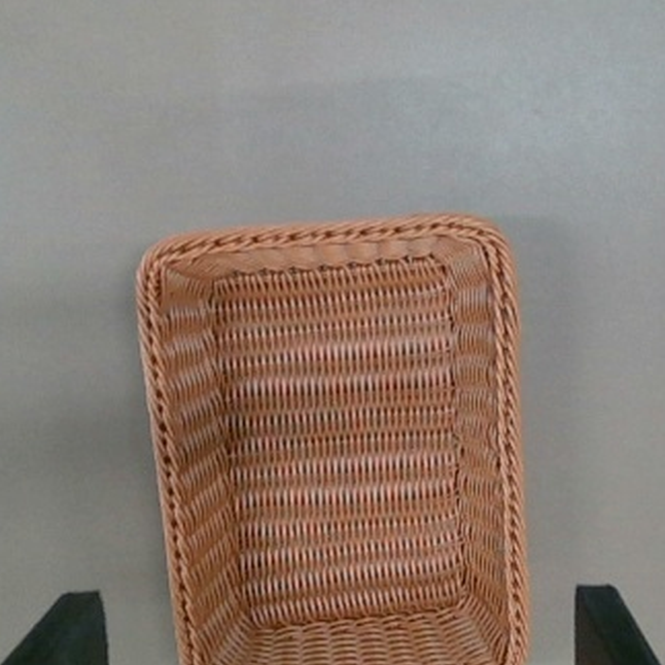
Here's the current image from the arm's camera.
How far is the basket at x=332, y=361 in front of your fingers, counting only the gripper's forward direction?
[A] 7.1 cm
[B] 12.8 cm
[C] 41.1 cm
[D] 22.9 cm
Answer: C
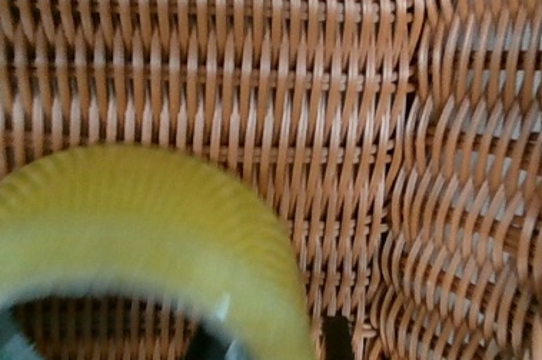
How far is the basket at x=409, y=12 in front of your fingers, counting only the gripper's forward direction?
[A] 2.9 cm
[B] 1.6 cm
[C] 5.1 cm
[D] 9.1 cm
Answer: B
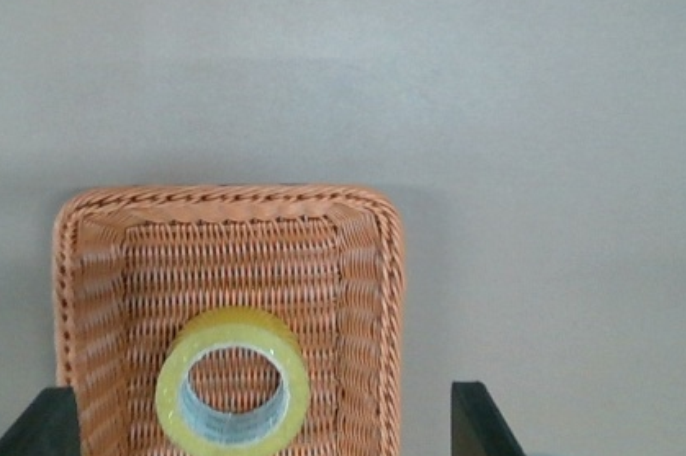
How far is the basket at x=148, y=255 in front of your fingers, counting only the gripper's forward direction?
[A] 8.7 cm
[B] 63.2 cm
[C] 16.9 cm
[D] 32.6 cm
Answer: D
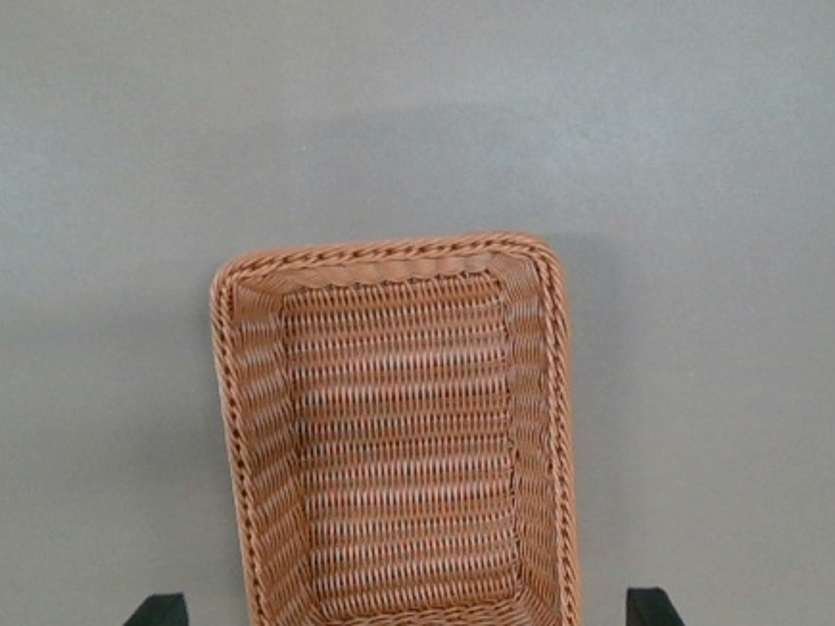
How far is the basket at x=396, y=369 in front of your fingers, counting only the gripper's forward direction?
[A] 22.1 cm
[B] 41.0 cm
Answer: B
